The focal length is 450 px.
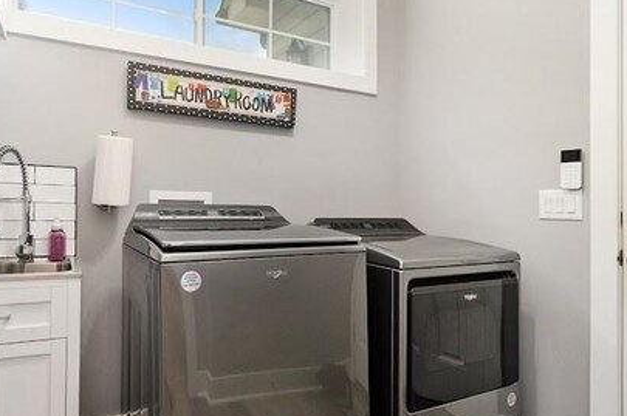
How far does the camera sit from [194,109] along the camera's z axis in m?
2.13

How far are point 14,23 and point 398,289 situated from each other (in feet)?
6.18

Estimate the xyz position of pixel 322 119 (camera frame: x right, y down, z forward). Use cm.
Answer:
(4, -51, 257)

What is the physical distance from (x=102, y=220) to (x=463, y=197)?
181 centimetres

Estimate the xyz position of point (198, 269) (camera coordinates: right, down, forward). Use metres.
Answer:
(-0.34, 0.18, 1.30)

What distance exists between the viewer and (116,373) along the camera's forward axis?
6.56ft

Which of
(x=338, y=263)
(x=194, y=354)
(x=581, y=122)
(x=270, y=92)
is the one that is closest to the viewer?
(x=194, y=354)

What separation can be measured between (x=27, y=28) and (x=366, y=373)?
1932mm

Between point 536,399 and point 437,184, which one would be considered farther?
point 437,184

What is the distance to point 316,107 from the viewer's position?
2552mm

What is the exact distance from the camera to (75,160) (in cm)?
189

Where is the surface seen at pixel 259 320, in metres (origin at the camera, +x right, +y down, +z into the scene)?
(-0.18, 0.35, 1.41)

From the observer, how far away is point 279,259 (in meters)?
1.45

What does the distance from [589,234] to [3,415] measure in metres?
2.22

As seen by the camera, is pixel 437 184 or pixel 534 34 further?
pixel 437 184

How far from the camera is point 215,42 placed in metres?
2.44

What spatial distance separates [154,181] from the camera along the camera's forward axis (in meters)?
2.06

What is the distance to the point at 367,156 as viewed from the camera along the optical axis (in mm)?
2741

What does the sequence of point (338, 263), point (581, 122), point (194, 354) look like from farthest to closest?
point (581, 122) > point (338, 263) > point (194, 354)

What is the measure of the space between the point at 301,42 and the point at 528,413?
2.33 m

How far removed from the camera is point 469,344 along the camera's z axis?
188 centimetres

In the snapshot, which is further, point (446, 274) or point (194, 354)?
point (446, 274)

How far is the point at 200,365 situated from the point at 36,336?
56 centimetres
